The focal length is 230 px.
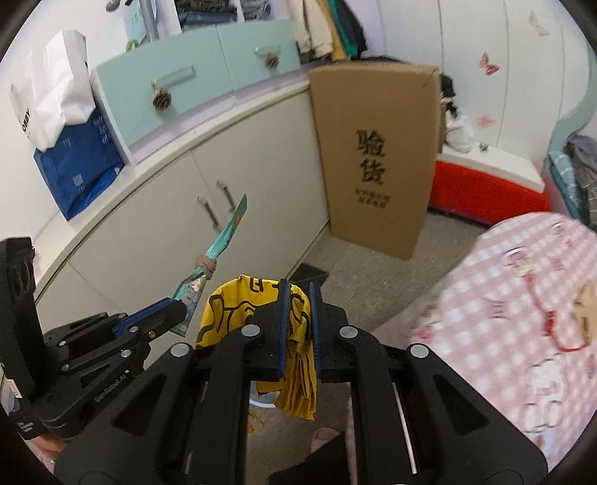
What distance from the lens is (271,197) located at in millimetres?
768

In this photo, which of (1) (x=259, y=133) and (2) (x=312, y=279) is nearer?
(1) (x=259, y=133)

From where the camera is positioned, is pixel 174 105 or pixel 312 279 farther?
pixel 312 279

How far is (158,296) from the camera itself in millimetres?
490

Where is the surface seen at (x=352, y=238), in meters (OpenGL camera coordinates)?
(0.263, -0.043, -1.135)

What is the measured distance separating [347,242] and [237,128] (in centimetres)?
80.6

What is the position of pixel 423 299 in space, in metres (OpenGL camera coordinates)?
(0.132, -0.075, -0.212)

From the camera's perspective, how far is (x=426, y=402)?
4.2 centimetres

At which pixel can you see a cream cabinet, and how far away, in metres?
(156,223), 0.448 metres

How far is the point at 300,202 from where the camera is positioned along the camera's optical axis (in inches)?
36.51

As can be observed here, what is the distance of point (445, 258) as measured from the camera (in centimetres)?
96.3

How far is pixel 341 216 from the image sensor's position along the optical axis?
1.08m

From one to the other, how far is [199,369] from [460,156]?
4.059ft

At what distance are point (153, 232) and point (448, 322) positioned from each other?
548 millimetres

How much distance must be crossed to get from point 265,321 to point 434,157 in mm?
796

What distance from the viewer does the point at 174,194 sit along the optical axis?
46.8 centimetres

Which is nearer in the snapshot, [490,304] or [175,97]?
[490,304]

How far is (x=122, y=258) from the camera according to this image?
15.33 inches
